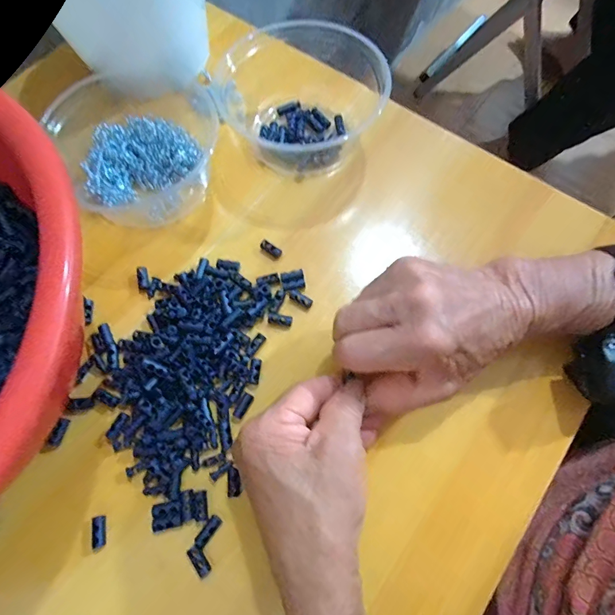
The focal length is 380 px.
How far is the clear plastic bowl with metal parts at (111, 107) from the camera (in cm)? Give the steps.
Edge pixels: (39, 123), (218, 123)
Real size ~ 15.3 cm
Size in the image = 218 - 39 = 179 px
Distance from the camera = focal length * real size / size in the image = 380 * 15.3 / 179 = 32.5 cm
